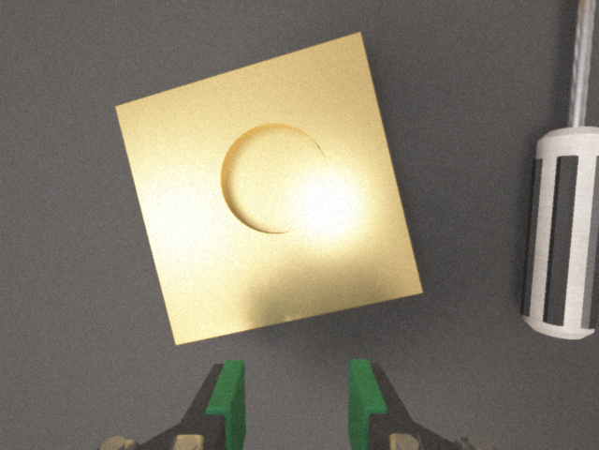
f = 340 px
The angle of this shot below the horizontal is 83 deg.
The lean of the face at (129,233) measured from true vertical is 90 deg.
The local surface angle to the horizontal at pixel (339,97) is 0 deg.
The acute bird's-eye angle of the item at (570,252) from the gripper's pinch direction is 87 deg.
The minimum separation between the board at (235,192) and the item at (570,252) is 4 centimeters.
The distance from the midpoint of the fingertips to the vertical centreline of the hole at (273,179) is 7 centimeters.
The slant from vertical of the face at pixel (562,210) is 53 deg.
